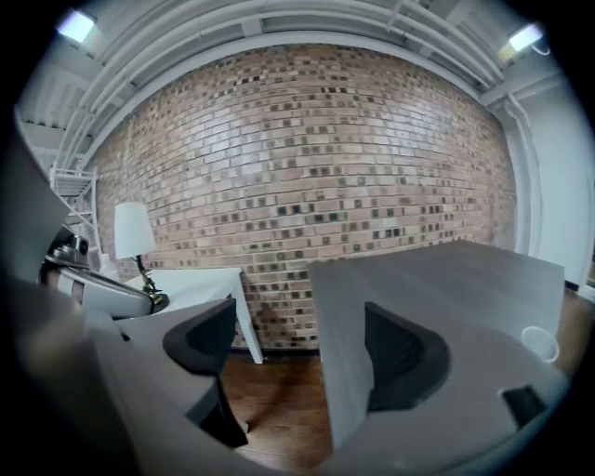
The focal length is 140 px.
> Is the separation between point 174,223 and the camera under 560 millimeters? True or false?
false
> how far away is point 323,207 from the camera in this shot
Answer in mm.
Around 708 millimeters.
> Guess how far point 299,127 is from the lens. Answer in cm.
Point 299,127 sits about 64.5 centimeters away.
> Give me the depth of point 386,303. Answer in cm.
Point 386,303 sits about 33.3 centimeters away.
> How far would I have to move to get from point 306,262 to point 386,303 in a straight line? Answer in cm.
Approximately 46.8 centimeters.
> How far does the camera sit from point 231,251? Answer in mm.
About 745 millimeters from the camera.
